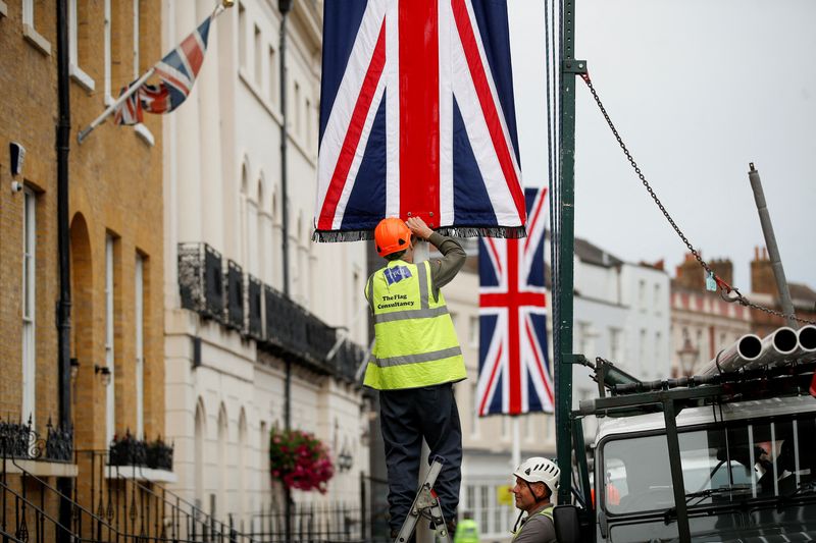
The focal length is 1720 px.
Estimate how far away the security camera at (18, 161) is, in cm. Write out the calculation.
Edges: (17, 142), (17, 175)
True size ≈ 32.6 cm
Apparent size = 175 − 142 = 33 px
Depth = focal length × true size / apparent size = 1720 × 32.6 / 33 = 1699.2 cm
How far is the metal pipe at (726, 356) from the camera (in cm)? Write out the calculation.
Edges: (702, 377), (761, 338)
True size ≈ 39.1 cm
Apparent size = √((761 − 702)² + (377 − 338)²) = 71 px
Depth = focal length × true size / apparent size = 1720 × 39.1 / 71 = 947.2 cm
